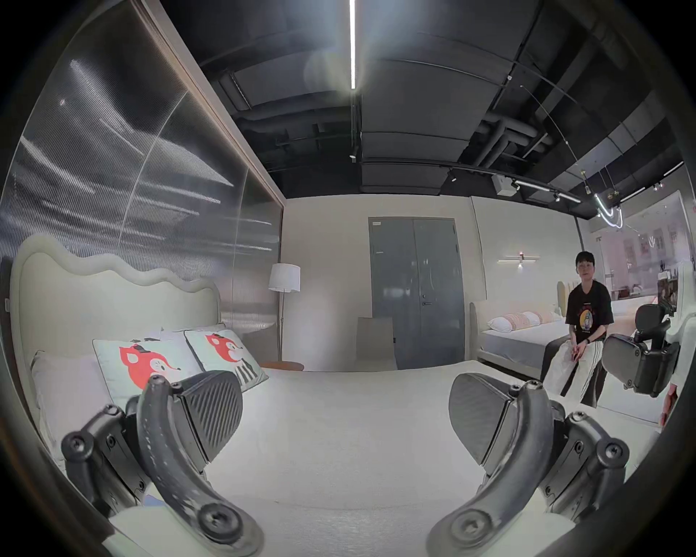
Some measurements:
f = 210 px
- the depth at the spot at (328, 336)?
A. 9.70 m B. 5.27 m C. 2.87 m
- C
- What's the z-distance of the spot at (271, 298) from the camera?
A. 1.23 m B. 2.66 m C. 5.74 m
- B
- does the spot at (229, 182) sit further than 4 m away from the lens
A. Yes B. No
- B
